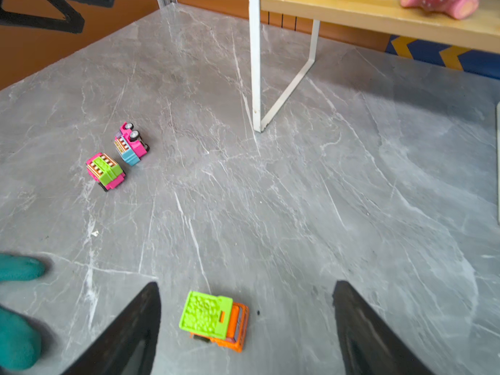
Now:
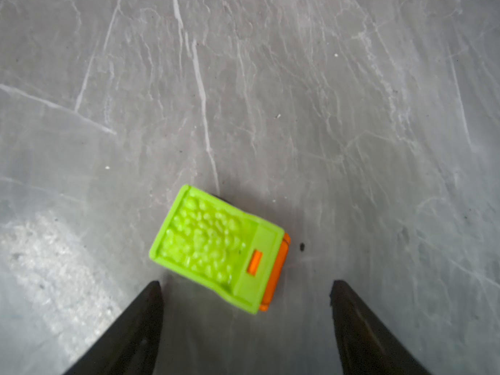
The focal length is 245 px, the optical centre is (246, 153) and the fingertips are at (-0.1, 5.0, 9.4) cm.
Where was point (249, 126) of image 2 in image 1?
[221, 254]
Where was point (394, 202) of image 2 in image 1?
[305, 273]
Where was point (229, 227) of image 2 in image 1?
[211, 305]
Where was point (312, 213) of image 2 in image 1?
[261, 292]
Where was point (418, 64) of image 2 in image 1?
[306, 192]
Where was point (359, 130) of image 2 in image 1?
[279, 238]
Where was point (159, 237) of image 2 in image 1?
[182, 318]
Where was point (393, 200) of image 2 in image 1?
[304, 272]
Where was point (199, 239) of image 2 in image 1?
[198, 313]
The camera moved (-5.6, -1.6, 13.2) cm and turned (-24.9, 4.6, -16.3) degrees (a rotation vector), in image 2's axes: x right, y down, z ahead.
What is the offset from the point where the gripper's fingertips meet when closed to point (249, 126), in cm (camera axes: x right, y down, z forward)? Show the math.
Same point in image 1: (221, 254)
Lens distortion: small
Corrected for the turn = (221, 254) rotated by (24.9, -4.6, 16.3) degrees = (192, 131)
Shift in x = 192 - 249 = -57 px
Pixels from centre = 192 - 246 = -54 px
Depth = (focal length * move right - pixels from centre * move ahead) / shift = (245 * (-5.6) - (-54) * 13.2) / (-57) = (-1372 - (-712.8)) / (-57) = -659.2 / (-57) = 11.6 cm
Right of the camera = (x - centre x) * depth / focal length = (249 - 246) * 11.6 / 245 = 0.1 cm
Down from the camera = (y - centre y) * depth / focal length = (126 - 153) * 11.6 / 245 = -1.3 cm
Offset = (right, down, depth) - fingertips = (0.1, -1.3, 11.6) - (-0.1, 5.0, 9.4) = (0.2, -6.3, 2.2) cm
Would closing now pinch that exact spot? no
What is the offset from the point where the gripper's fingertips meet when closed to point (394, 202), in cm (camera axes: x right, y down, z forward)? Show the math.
Same point in image 1: (305, 273)
Lens distortion: small
Corrected for the turn = (305, 273) rotated by (24.9, -4.6, 16.3) degrees = (262, 166)
Shift in x = 262 - 394 = -132 px
Pixels from centre = 262 - 246 = 16 px
Depth = (focal length * move right - pixels from centre * move ahead) / shift = (245 * (-5.6) - 16 * 13.2) / (-132) = (-1372 - 211.2) / (-132) = -1583.2 / (-132) = 12.0 cm
Right of the camera = (x - centre x) * depth / focal length = (394 - 246) * 12.0 / 245 = 7.2 cm
Down from the camera = (y - centre y) * depth / focal length = (202 - 153) * 12.0 / 245 = 2.4 cm
Offset = (right, down, depth) - fingertips = (7.2, 2.4, 12.0) - (-0.1, 5.0, 9.4) = (7.3, -2.6, 2.6) cm
Would closing now pinch that exact spot? no
